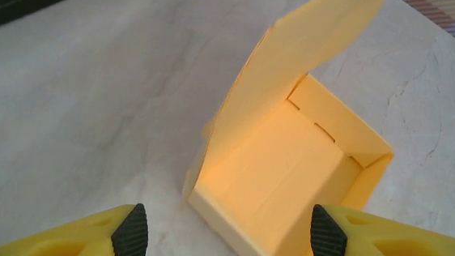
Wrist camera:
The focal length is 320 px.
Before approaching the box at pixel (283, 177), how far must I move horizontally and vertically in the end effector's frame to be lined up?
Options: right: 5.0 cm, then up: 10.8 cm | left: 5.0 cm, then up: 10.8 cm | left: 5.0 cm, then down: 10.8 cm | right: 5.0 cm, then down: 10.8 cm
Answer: right: 5.0 cm, then down: 10.8 cm
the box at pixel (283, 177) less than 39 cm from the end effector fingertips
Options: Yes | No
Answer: Yes
